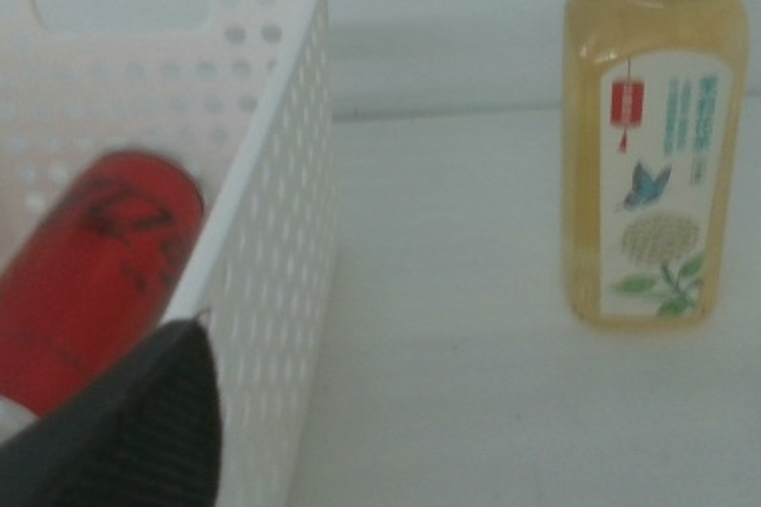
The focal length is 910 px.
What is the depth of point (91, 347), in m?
0.292
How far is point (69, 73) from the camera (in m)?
0.388
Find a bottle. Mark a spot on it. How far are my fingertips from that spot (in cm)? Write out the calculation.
Where the fingertips would meet: pixel (493, 382), depth ~ 11.9 cm
Bottle: pixel (657, 25), depth ~ 29.2 cm
Ahead = object depth - fingertip depth = 29.2 - 11.9 = 17.3 cm
Right of the fingertips ~ 5.8 cm
Down from the fingertips ~ -7.0 cm
Distance = sqrt(ahead**2 + right**2 + down**2) = sqrt(17.3**2 + 5.8**2 + (-7.0)**2) = 19.5 cm
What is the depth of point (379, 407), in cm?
34.2
